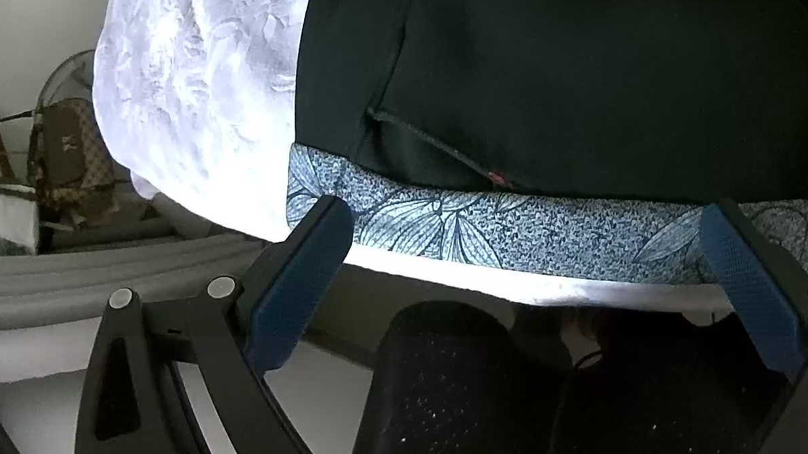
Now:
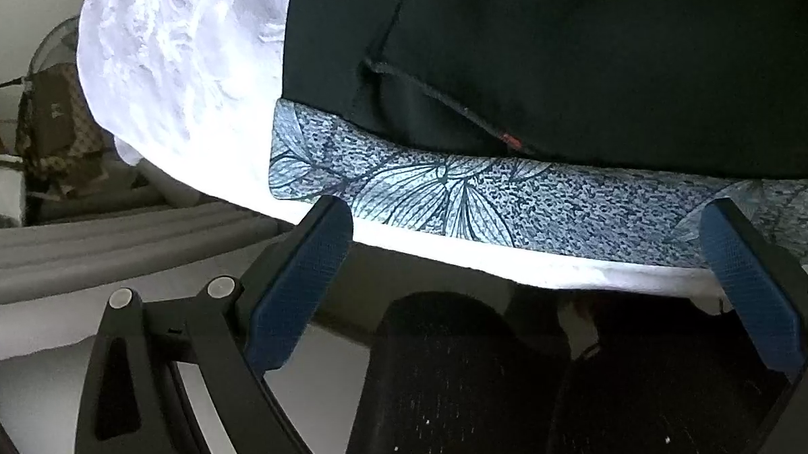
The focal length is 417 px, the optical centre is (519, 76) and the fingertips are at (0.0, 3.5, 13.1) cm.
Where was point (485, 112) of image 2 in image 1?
[473, 153]
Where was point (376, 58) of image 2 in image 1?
[377, 107]
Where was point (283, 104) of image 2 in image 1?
[297, 148]
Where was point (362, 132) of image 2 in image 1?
[367, 172]
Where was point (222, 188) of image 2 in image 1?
[240, 221]
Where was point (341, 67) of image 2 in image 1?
[347, 115]
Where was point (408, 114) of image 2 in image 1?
[406, 156]
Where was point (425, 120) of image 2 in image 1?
[420, 162]
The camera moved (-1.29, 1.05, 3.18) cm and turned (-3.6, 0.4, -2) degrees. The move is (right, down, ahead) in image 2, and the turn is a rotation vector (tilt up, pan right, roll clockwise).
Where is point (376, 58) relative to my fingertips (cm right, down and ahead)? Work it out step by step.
In image 1: (377, 107)
Lens distortion: too large to triangulate
Depth by eye ≈ 21.5 cm
Right of the camera ≈ -7.7 cm
Down from the camera ≈ -1.0 cm
Offset = (right, down, depth) − fingertips = (-7.7, -1.0, 21.5) − (0.0, 3.5, 13.1) = (-7.7, -4.5, 8.4) cm
Is that point where the fingertips would close? no
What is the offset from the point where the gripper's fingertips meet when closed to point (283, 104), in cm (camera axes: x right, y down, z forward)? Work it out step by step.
In image 1: (297, 148)
Lens distortion: too large to triangulate
Depth by eye ≈ 21.2 cm
Right of the camera ≈ -13.6 cm
Down from the camera ≈ 1.6 cm
Offset = (right, down, depth) − fingertips = (-13.6, 1.6, 21.2) − (0.0, 3.5, 13.1) = (-13.6, -1.9, 8.1) cm
Is that point where the fingertips would close? no
